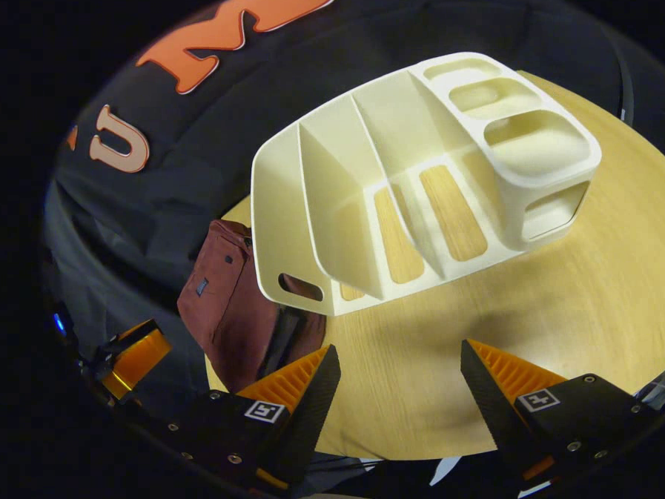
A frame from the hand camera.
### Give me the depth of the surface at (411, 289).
Its depth is about 28 cm.

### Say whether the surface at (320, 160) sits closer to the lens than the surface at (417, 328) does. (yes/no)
no

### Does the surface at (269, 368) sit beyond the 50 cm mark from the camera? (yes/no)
no

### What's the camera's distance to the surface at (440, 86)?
Close to 18 cm.

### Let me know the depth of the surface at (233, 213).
Around 72 cm.

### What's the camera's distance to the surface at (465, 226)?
Looks like 27 cm.

